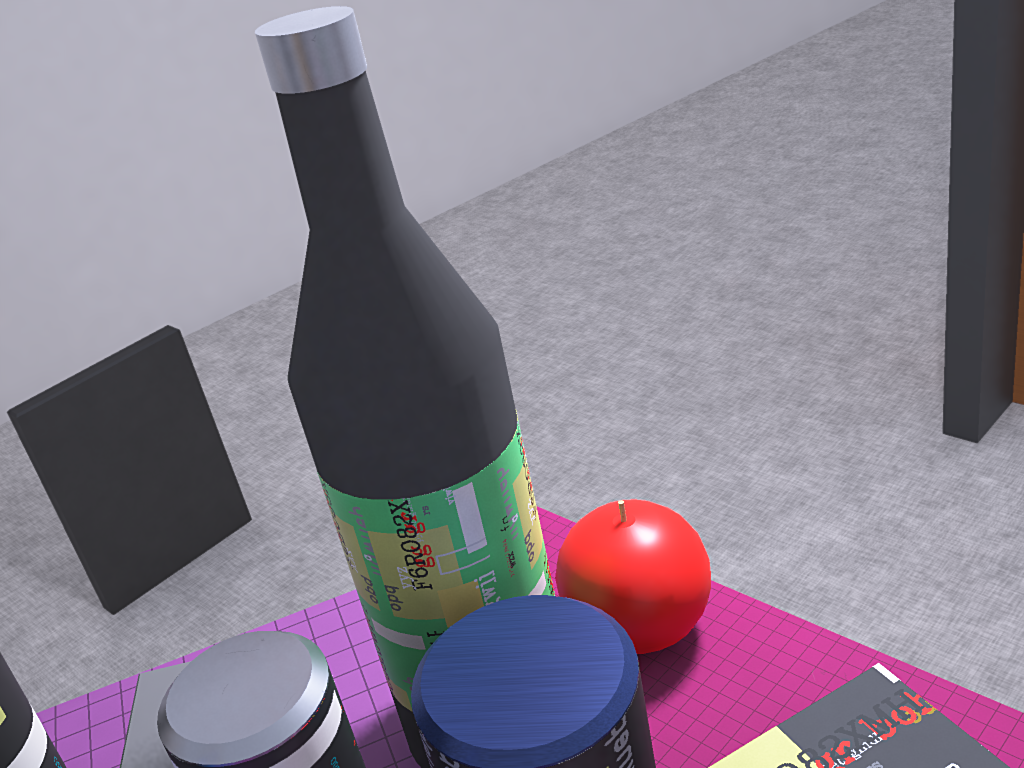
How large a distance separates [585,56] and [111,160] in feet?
5.151

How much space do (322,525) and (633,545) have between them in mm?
1694

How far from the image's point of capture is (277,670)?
33.6cm

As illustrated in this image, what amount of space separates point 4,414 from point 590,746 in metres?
2.675

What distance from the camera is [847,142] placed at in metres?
3.257

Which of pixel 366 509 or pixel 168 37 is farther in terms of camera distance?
pixel 168 37

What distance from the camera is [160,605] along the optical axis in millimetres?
1979

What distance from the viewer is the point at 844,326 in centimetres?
237.5

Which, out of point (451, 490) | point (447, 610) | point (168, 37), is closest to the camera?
point (451, 490)

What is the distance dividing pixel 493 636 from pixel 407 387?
0.289 feet

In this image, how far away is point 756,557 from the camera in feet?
5.931

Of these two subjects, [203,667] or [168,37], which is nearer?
[203,667]

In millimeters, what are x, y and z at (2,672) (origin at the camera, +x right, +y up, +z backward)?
(-187, -106, -403)

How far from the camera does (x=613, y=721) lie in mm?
331

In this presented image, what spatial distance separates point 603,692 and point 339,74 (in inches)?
7.95

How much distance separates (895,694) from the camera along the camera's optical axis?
1.374 feet

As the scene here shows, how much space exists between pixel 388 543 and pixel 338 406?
0.187 ft

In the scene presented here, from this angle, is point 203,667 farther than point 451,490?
No

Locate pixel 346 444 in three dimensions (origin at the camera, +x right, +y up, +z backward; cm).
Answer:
(-5.5, -2.0, -36.6)

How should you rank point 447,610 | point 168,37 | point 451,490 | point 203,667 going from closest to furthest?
point 203,667, point 451,490, point 447,610, point 168,37

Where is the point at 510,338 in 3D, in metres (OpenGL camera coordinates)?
(-0.004, 0.107, -2.597)

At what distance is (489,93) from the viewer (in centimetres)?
333.3

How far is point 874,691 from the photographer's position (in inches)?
16.61
